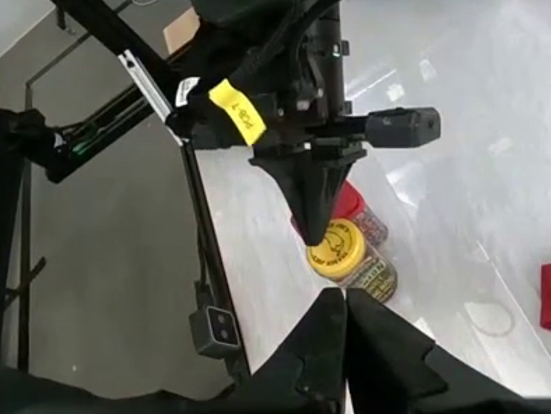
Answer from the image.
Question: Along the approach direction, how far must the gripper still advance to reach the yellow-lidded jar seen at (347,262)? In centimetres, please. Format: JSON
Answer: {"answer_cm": 23.4}

